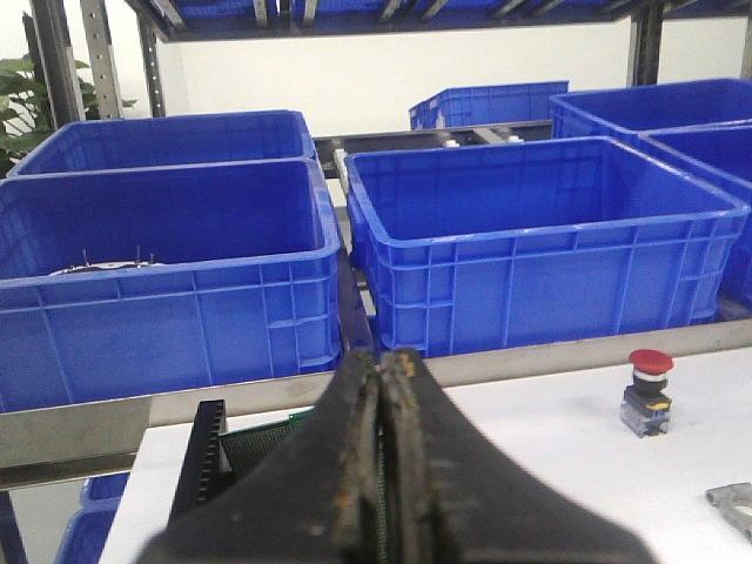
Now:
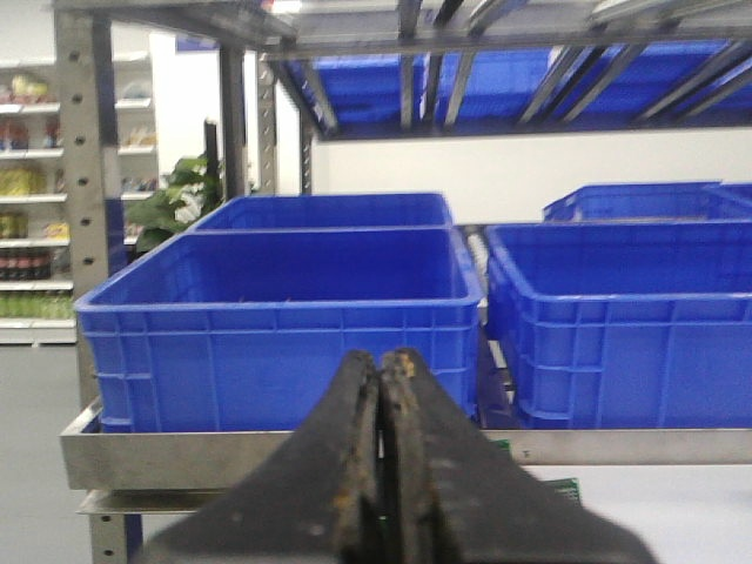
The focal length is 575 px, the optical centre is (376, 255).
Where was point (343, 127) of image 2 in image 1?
[190, 25]
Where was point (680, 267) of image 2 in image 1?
[526, 185]
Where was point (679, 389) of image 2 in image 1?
[519, 312]
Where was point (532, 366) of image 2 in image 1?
[391, 305]
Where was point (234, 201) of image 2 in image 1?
[65, 128]
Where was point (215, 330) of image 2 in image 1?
[50, 305]
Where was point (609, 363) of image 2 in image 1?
[459, 297]
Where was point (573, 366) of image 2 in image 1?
[427, 302]
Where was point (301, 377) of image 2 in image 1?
[157, 342]
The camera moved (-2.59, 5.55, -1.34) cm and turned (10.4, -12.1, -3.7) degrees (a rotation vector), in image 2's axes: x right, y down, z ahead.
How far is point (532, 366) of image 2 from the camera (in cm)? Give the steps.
In image 1: (391, 305)
Lens distortion: small
With the camera's turn undone = (391, 305) rotated by (-10.4, 12.1, 3.7) degrees = (511, 421)
Disparity in y = 421 - 366 = 55 px
Pixels from centre = 421 - 255 = 166 px
Depth = (focal length * move down - pixels from centre * move ahead) / disparity = (575 * 5.55 - 166 * (-1.34)) / 55 = (3191.25 - (-222.44)) / 55 = 3413.69 / 55 = 62.1 cm
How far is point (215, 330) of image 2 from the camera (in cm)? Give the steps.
In image 1: (50, 305)
Lens distortion: small
With the camera's turn undone = (50, 305) rotated by (-10.4, 12.1, 3.7) degrees = (183, 387)
Disparity in y = 387 - 330 = 57 px
Pixels from centre = 387 - 255 = 132 px
Depth = (focal length * move down - pixels from centre * move ahead) / disparity = (575 * 5.55 - 132 * (-1.34)) / 57 = (3191.25 - (-176.88)) / 57 = 3368.13 / 57 = 59.1 cm
